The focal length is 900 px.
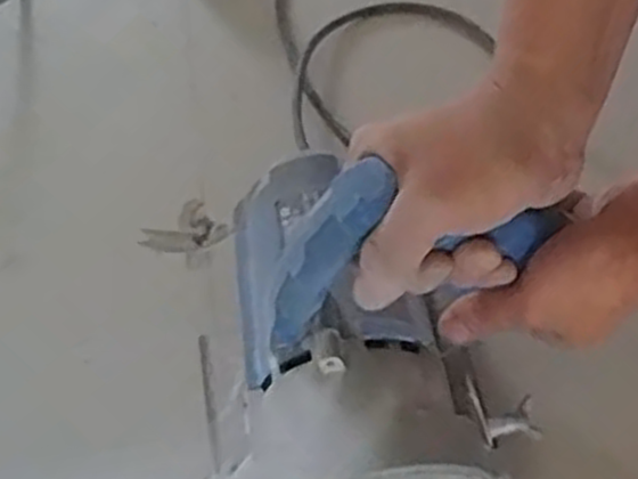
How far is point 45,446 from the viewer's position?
0.535 meters

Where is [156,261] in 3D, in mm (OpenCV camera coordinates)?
(-102, 14, 588)

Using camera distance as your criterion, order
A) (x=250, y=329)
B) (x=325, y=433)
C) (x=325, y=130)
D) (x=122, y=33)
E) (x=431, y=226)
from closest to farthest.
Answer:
(x=431, y=226)
(x=325, y=433)
(x=250, y=329)
(x=325, y=130)
(x=122, y=33)

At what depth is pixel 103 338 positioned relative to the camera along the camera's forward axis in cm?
56.5

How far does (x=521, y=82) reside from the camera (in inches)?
14.45

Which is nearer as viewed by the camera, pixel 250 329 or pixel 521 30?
pixel 521 30

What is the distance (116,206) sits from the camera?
617mm

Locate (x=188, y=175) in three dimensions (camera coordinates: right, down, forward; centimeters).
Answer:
(-8.7, -4.3, 62.3)

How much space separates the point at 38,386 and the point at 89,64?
0.829ft

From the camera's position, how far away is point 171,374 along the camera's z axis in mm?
542

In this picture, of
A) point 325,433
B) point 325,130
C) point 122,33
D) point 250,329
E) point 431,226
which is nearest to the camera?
point 431,226

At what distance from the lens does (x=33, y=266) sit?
608 millimetres

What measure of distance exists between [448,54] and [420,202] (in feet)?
0.933

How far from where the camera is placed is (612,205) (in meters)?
0.405

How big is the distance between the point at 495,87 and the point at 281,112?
0.278m

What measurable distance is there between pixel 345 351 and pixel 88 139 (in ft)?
1.044

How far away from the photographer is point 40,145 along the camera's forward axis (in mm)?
663

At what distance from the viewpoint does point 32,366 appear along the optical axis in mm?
562

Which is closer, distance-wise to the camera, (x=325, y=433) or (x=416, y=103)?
(x=325, y=433)

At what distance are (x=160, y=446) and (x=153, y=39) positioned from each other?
31.6 centimetres

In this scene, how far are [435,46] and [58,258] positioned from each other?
0.955 feet

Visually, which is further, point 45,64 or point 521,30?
point 45,64

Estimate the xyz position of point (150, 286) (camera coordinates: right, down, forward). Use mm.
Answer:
(-104, 30, 578)
